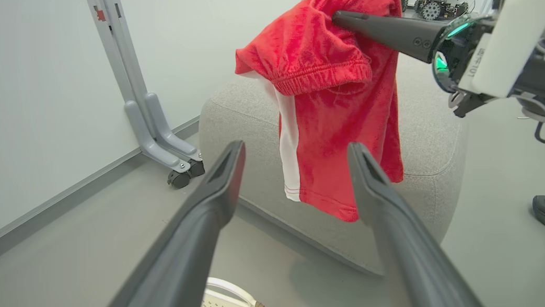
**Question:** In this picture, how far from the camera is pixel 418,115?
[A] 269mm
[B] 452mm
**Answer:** B

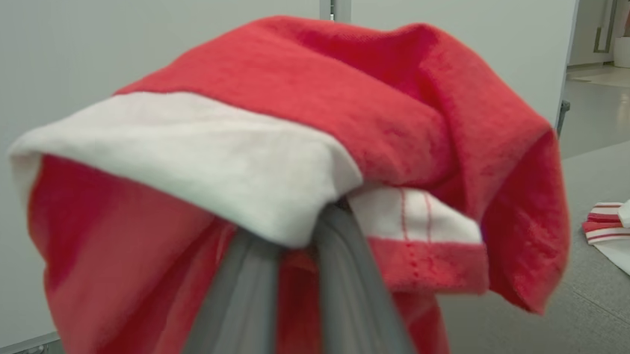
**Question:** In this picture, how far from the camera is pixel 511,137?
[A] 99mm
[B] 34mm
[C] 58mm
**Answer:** A

